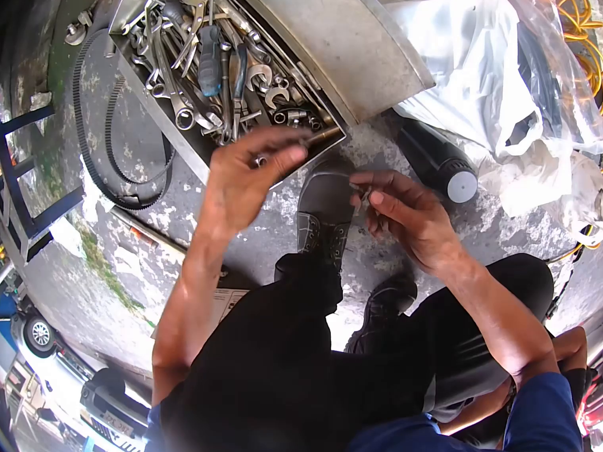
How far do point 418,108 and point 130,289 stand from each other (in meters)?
1.150

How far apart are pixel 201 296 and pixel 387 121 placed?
1.339 feet

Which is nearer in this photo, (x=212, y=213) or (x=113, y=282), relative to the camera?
(x=212, y=213)

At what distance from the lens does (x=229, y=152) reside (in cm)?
22.0

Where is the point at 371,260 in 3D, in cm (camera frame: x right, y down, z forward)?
(16.8, 8.4, 57.0)

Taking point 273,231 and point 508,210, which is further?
point 273,231

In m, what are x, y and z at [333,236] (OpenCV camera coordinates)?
(0.059, 0.019, 0.442)

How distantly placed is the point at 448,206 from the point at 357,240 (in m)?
0.222

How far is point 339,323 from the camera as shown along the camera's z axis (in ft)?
2.342

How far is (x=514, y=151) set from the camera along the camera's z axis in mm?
253

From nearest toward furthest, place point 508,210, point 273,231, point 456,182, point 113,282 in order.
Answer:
point 456,182, point 508,210, point 273,231, point 113,282

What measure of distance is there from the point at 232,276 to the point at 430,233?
0.523m

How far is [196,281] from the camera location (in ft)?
0.861

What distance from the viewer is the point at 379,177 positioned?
10.23 inches

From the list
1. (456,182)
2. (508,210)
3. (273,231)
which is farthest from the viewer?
(273,231)

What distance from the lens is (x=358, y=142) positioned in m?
0.427

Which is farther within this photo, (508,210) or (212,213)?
(508,210)

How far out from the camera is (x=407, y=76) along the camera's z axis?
10.17 inches

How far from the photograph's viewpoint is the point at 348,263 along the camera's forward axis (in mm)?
585

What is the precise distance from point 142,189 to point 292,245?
43.2 centimetres

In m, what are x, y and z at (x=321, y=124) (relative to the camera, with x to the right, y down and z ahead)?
(0.029, -0.156, 0.353)

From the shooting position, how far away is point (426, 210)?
242mm

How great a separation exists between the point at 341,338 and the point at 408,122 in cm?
67.2
